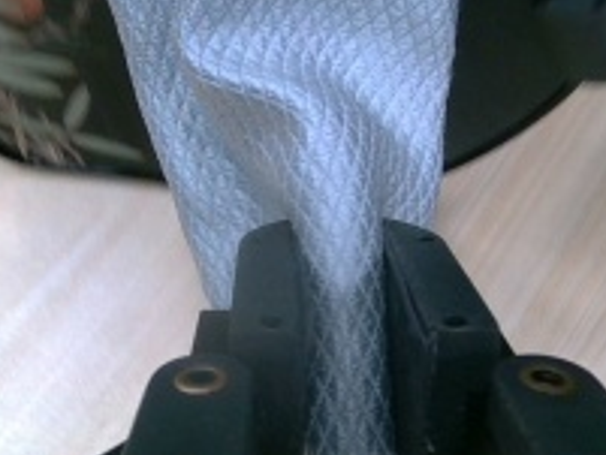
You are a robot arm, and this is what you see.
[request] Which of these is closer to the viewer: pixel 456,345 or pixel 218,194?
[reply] pixel 456,345
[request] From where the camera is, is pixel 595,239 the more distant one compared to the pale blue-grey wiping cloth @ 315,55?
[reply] yes
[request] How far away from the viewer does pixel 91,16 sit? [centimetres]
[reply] about 14.0 centimetres
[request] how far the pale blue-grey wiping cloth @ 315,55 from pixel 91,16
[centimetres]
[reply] about 7.1 centimetres
